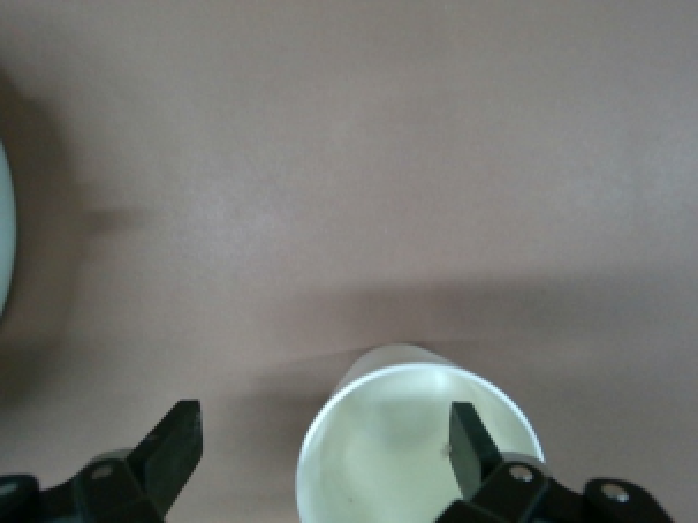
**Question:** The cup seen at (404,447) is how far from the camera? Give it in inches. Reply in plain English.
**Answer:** The estimated depth of the cup seen at (404,447) from the camera is 8 inches.

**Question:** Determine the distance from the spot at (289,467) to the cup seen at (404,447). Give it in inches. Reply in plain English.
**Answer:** Measured in 3D, the distance from the spot at (289,467) to the cup seen at (404,447) is 2 inches.

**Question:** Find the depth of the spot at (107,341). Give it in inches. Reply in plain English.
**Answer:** The scene depth at the spot at (107,341) is 8 inches.

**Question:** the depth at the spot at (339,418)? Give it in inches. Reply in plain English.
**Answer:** From where the picture was taken, the spot at (339,418) is about 8 inches away.

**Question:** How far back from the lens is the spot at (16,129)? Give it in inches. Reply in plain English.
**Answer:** The camera's distance to the spot at (16,129) comes out to 8 inches.

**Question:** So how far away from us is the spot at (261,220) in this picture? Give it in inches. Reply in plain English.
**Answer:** The spot at (261,220) has a depth from the camera of 8 inches.

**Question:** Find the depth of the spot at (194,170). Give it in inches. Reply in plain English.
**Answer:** From the look of it, the spot at (194,170) is 8 inches from the camera.

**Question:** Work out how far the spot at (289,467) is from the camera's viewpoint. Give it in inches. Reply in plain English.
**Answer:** The distance from the camera to the spot at (289,467) is 8 inches.

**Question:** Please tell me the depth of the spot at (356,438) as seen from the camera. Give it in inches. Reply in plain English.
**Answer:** The range from the camera to the spot at (356,438) is 8 inches.

